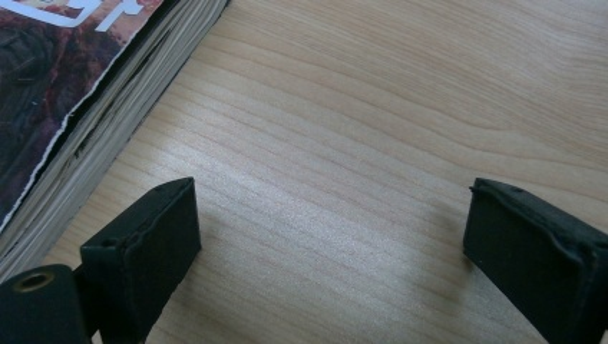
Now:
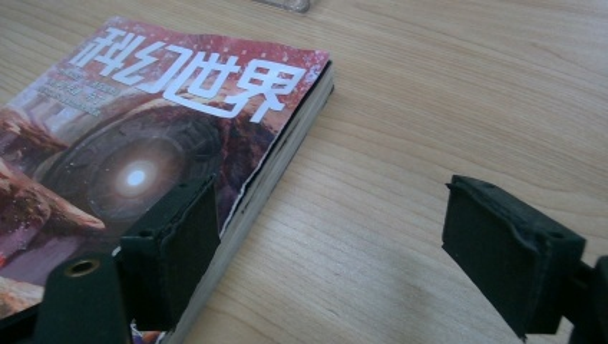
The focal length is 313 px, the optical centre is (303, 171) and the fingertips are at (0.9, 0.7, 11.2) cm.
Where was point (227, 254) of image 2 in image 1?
[57, 212]
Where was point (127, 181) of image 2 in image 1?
out of view
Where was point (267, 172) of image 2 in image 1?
[118, 102]
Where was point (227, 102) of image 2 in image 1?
[71, 6]
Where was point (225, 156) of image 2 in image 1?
[54, 79]
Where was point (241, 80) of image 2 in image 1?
out of view
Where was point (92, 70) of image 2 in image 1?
out of view
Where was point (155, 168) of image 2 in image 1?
out of view
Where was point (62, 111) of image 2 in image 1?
out of view
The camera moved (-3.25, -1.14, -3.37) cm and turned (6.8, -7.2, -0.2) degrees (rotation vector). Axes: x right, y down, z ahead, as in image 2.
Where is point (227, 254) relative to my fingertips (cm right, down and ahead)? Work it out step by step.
Match in image 1: (57, 212)
Lens distortion: small
With the camera's turn undone = (57, 212) rotated by (-6.8, 7.2, 0.2) degrees = (111, 245)
Disparity in x = 111 - 227 = -116 px
Pixels from centre = 111 - 303 = -192 px
Depth = (focal length × move right - pixels from centre × move ahead) / disparity = (313 × (-3.25) - (-192) × (-3.37)) / (-116) = (-1017.25 - 647.04) / (-116) = -1664.29 / (-116) = 14.3 cm
Right of the camera = (x - centre x) × depth / focal length = (227 - 303) × 14.3 / 313 = -3.5 cm
Down from the camera = (y - centre y) × depth / focal length = (254 - 171) × 14.3 / 313 = 3.8 cm
Offset = (right, down, depth) - fingertips = (-3.5, 3.8, 14.3) - (0.9, 0.7, 11.2) = (-4.4, 3.1, 3.1) cm
If I closed now, would that point be between the fingertips? no
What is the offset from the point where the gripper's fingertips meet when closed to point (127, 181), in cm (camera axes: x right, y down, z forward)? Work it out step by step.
Match in image 1: out of view, so can't triangulate
Estimated depth ≈ 15.8 cm
Right of the camera = (x - centre x) × depth / focal length = (127 - 303) × 15.8 / 313 = -8.9 cm
Down from the camera = (y - centre y) × depth / focal length = (181 - 171) × 15.8 / 313 = 0.5 cm
Offset = (right, down, depth) - fingertips = (-8.9, 0.5, 15.8) - (0.9, 0.7, 11.2) = (-9.8, -0.2, 4.6) cm
If I closed now, would that point be between the fingertips? no
